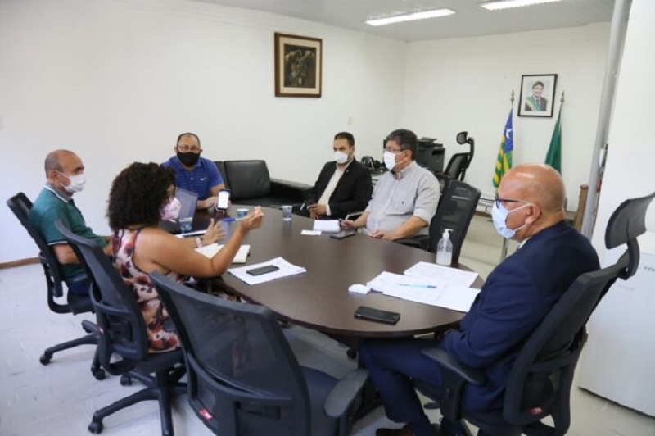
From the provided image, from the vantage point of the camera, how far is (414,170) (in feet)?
9.38

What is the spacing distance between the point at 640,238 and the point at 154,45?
4.38 m

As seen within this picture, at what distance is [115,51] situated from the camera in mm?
4180

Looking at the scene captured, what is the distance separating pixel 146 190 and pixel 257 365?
93cm

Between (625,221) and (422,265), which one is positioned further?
(422,265)

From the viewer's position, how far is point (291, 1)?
177 inches

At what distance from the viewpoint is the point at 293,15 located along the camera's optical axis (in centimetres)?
528

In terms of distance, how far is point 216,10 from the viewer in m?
4.73

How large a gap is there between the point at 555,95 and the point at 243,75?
3.93 metres

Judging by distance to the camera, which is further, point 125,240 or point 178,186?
point 178,186

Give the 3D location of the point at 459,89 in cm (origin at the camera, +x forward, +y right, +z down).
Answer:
(647, 196, -190)

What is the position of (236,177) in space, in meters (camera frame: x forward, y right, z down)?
(4.81, -1.00, -0.45)

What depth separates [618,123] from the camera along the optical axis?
227cm

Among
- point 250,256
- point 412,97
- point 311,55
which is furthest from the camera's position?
point 412,97

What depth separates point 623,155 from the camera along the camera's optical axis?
2.27m

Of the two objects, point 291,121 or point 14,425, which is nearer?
point 14,425

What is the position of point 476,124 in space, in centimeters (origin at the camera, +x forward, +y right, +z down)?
(637, 218, -135)

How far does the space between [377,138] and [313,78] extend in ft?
5.17

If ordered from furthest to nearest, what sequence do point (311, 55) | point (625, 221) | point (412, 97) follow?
point (412, 97)
point (311, 55)
point (625, 221)

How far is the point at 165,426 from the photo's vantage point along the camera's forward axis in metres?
1.95

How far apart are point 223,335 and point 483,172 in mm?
5904

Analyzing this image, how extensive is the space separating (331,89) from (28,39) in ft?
11.4

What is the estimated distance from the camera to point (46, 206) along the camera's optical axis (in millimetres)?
2133
